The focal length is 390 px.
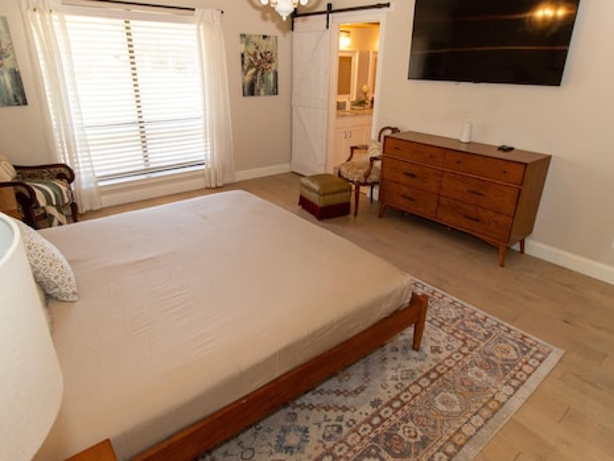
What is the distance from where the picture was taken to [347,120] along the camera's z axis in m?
5.71

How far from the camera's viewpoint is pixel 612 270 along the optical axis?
122 inches

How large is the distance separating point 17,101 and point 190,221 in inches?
100

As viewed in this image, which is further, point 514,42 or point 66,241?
point 514,42

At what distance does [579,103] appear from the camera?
3009mm

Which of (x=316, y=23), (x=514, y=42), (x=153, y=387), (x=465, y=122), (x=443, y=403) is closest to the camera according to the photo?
(x=153, y=387)

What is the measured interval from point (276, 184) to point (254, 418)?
4.08 m

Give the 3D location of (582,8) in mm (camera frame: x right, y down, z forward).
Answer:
(2084, -1677, 2857)

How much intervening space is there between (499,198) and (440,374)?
5.67 feet

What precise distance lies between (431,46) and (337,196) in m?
1.75

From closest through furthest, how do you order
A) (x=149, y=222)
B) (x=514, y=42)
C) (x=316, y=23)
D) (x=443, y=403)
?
(x=443, y=403)
(x=149, y=222)
(x=514, y=42)
(x=316, y=23)

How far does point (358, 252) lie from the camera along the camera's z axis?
2.30 m

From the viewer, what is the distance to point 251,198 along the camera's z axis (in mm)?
3107

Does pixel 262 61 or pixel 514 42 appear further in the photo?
pixel 262 61

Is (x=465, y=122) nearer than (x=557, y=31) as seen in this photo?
No

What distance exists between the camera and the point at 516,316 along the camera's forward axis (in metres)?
2.70

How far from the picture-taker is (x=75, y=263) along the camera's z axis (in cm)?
211

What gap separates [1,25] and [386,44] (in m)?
3.73

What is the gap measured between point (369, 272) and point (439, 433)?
82 cm

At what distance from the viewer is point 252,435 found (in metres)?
1.83

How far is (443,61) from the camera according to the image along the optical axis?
3.70m

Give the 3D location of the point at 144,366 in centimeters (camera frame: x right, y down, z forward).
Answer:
(-60, 50, 145)

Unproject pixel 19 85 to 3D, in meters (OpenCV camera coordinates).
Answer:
(-2.76, -1.40, 3.69)
